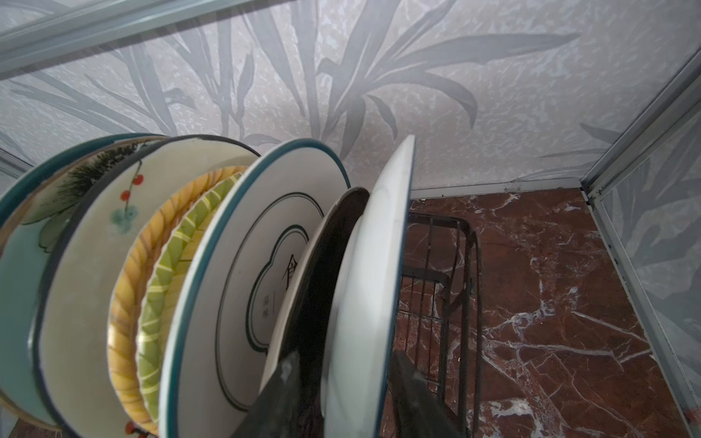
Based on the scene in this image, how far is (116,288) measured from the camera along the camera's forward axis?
0.12 metres

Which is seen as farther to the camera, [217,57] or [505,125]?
[505,125]

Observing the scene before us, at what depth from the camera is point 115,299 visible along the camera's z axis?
4.52 inches

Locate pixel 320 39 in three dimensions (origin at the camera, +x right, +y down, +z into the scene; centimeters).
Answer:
(-2.7, -21.9, 31.8)

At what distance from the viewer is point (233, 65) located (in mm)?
354

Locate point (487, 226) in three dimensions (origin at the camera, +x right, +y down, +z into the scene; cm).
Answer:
(27.3, 1.0, 46.0)

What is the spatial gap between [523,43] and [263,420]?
428mm

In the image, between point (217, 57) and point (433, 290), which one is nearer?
point (217, 57)

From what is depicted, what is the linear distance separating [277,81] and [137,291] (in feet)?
1.11

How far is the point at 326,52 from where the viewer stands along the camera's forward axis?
331mm

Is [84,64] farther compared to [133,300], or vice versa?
[84,64]

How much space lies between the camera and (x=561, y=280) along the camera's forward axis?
395 mm

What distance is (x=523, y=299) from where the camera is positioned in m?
0.40

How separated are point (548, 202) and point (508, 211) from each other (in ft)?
0.23

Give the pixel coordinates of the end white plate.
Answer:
[371, 265]

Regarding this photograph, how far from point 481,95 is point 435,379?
15.92 inches

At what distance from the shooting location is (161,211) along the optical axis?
0.425 feet

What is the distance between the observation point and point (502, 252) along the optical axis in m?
0.43
